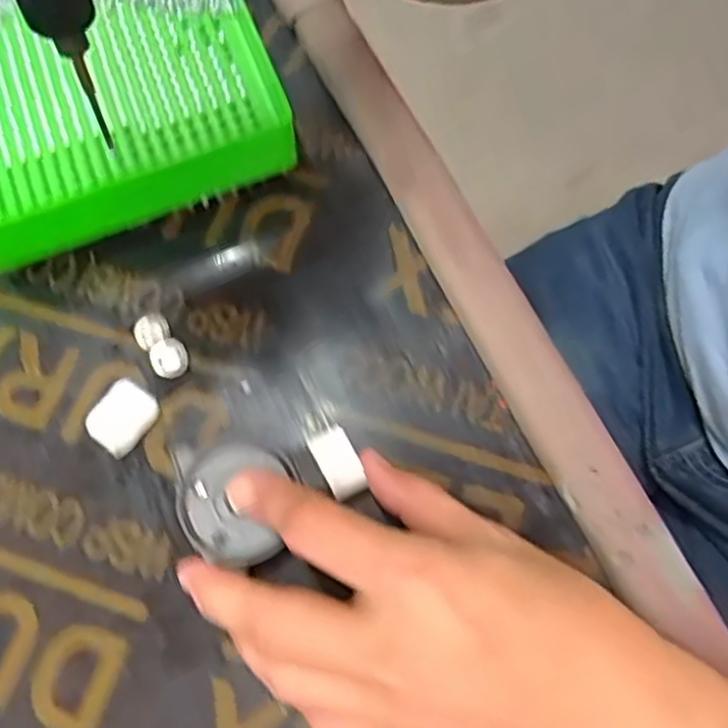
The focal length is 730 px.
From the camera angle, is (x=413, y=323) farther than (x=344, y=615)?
Yes

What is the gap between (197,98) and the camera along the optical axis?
0.340 metres

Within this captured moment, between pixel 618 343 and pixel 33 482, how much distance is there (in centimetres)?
36.4

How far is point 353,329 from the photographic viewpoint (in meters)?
0.314

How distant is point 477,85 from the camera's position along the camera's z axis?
3.674 feet

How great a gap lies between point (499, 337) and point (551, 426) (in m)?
0.043

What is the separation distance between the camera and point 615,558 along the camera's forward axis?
270 millimetres

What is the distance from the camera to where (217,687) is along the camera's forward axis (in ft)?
0.879

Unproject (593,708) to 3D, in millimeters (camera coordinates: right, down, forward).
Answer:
(67, 101, 214)

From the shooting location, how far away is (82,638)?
0.900 feet

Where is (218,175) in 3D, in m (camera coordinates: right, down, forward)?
(-0.062, -0.080, 0.307)

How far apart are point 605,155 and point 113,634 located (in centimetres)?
112.6

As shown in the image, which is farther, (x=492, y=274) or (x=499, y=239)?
(x=499, y=239)

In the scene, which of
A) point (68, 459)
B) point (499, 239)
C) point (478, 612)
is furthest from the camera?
point (499, 239)

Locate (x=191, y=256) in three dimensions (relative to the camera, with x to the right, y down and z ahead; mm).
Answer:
(-77, -48, 325)

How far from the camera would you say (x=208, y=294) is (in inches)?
12.53

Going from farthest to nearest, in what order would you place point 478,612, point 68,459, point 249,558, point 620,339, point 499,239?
point 499,239 → point 620,339 → point 68,459 → point 249,558 → point 478,612

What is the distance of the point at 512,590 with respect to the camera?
22.3 centimetres

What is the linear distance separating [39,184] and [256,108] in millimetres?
105

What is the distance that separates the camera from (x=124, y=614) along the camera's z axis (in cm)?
27.7

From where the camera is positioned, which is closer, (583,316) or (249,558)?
(249,558)

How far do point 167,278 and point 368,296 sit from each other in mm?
89

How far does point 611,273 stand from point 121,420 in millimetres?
340
